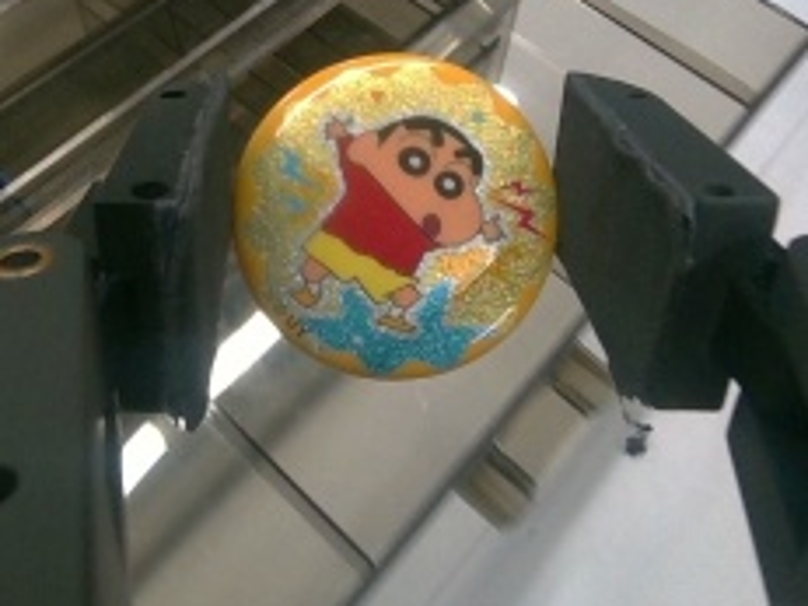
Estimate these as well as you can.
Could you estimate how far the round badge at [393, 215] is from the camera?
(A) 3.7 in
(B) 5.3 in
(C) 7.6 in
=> A
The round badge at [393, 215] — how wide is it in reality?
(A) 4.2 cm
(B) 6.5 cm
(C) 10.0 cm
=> A
